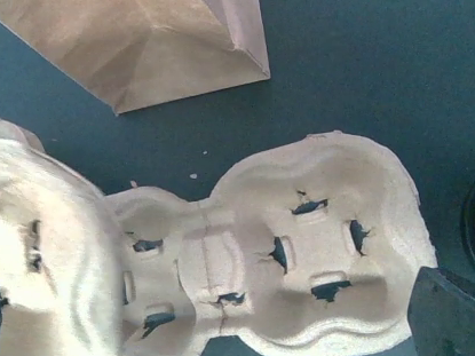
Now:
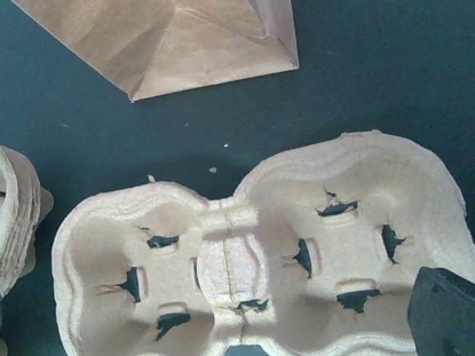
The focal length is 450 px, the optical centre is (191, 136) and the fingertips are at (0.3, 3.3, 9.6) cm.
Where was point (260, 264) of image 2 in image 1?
[236, 259]
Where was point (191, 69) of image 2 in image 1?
[171, 81]
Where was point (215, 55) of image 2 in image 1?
[192, 68]
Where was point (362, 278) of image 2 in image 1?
[333, 271]
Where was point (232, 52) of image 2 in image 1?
[208, 64]
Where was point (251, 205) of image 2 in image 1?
[226, 205]
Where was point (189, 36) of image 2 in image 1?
[167, 50]
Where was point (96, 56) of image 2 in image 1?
[80, 72]
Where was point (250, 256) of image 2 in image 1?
[226, 252]
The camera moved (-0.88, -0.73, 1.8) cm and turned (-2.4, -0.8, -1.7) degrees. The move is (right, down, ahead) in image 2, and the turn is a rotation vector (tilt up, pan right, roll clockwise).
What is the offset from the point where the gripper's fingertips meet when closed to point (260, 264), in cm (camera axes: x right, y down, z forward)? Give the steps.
Match in image 1: (236, 259)
Lens distortion: small
Without the rotation = (236, 259) rotated by (2.4, 0.8, 1.7) degrees = (238, 240)
Parallax in y = 240 − 264 = -24 px
Pixels from centre = 240 − 136 = 104 px
Depth = (focal length × move down − pixels from centre × move ahead) / parallax = (450 × (-0.73) − 104 × 1.8) / (-24) = (-328.5 − 187.2) / (-24) = -515.7 / (-24) = 21.5 cm
Right of the camera = (x − centre x) × depth / focal length = (260 − 191) × 21.5 / 450 = 3.3 cm
Down from the camera = (y − centre y) × depth / focal length = (264 − 136) × 21.5 / 450 = 6.1 cm
From the fingertips = (right, down, depth) − fingertips = (3.3, 6.1, 21.5) − (0.3, 3.3, 9.6) = (3.0, 2.8, 11.9) cm
Between the fingers? no
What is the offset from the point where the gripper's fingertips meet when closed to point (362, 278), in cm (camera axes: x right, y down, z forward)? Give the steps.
Match in image 1: (333, 271)
Lens distortion: small
Without the rotation = (333, 271) rotated by (2.4, 0.8, 1.7) degrees = (334, 255)
Parallax in x = 334 − 362 = -28 px
Pixels from centre = 334 − 191 = 143 px
Depth = (focal length × move right − pixels from centre × move ahead) / parallax = (450 × (-0.88) − 143 × 1.8) / (-28) = (-396 − 257.4) / (-28) = -653.4 / (-28) = 23.3 cm
Right of the camera ≈ 9.0 cm
Down from the camera ≈ 7.4 cm
From the fingertips = (right, down, depth) − fingertips = (9.0, 7.4, 23.3) − (0.3, 3.3, 9.6) = (8.7, 4.1, 13.7) cm
Between the fingers? no
